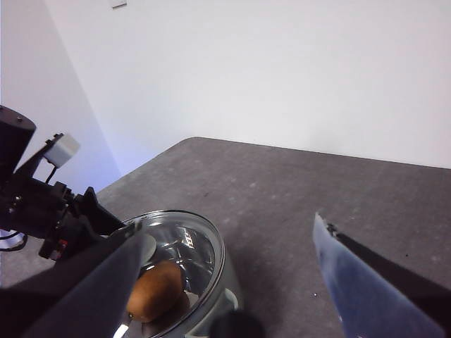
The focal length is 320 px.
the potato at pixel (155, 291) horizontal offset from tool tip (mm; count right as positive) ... -102
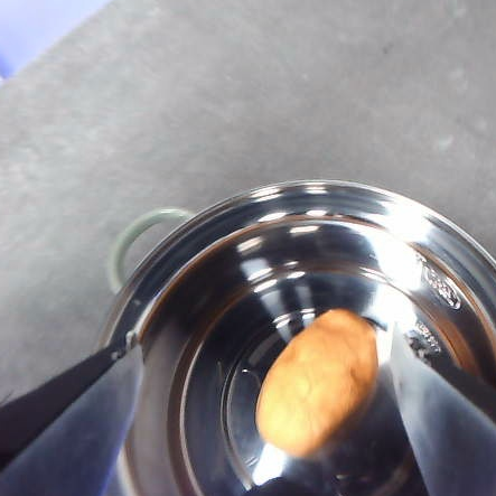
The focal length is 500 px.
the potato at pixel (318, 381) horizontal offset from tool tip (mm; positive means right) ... 29
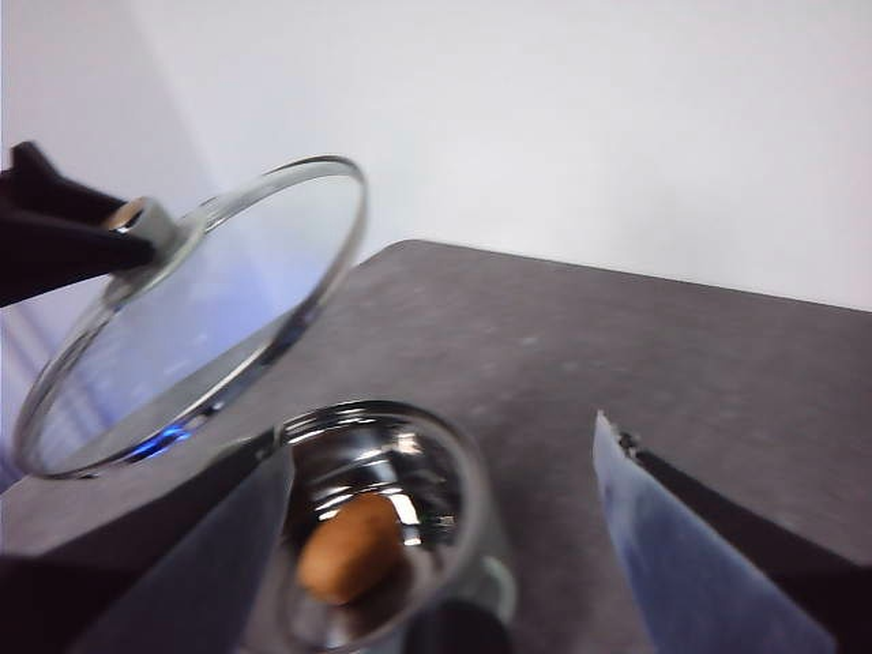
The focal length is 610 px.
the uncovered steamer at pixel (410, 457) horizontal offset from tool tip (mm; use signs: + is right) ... -30
